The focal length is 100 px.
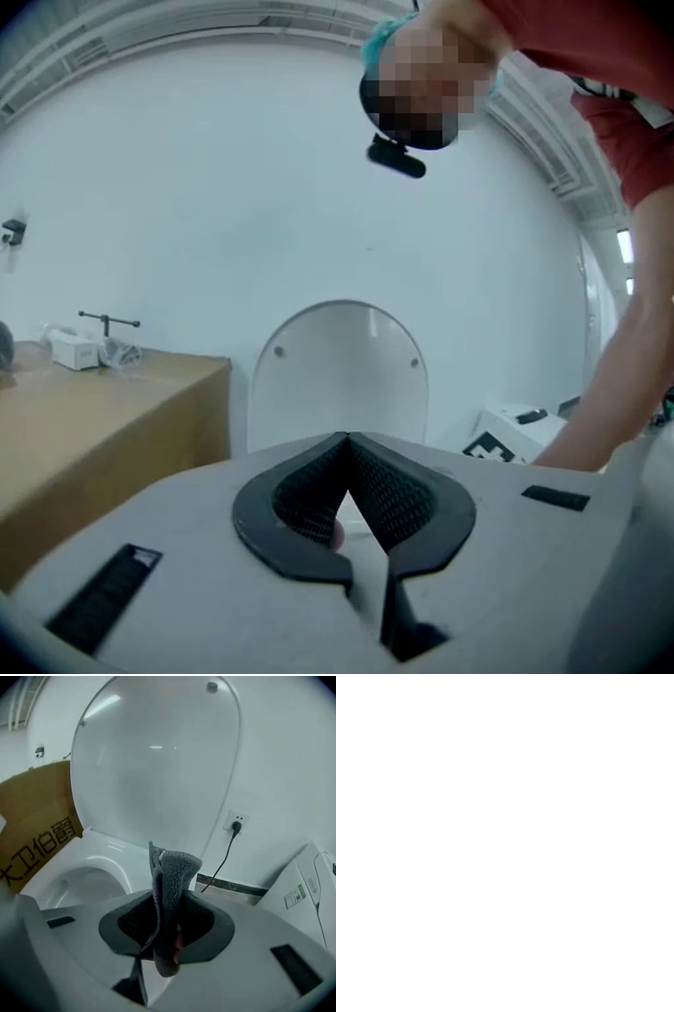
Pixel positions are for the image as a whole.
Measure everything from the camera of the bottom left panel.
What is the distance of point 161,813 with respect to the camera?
16.1 cm

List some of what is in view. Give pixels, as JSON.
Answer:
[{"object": "grey cloth", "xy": [173, 872]}, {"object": "black power cord", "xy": [218, 867]}]

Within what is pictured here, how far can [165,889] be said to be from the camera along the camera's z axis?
0.090 m

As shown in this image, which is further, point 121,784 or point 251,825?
point 251,825

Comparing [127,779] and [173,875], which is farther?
[127,779]

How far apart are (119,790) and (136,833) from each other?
9.3 cm

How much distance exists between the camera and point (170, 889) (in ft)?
0.296

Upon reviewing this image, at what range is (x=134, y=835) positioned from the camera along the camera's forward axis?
0.210 meters

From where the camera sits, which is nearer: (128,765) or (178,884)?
(178,884)

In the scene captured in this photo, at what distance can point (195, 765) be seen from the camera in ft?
0.359

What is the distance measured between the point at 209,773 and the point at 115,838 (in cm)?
23.4

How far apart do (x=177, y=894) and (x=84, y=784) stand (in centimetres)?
28.9

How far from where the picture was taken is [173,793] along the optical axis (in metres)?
0.141

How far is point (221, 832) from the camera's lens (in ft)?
1.206

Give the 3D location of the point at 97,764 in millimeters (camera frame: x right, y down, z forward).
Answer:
(-145, -162, 143)

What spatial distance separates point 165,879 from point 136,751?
7.26 inches

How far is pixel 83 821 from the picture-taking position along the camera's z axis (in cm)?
23.5

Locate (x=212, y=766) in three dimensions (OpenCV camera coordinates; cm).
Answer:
(6.0, -10.4, 10.7)
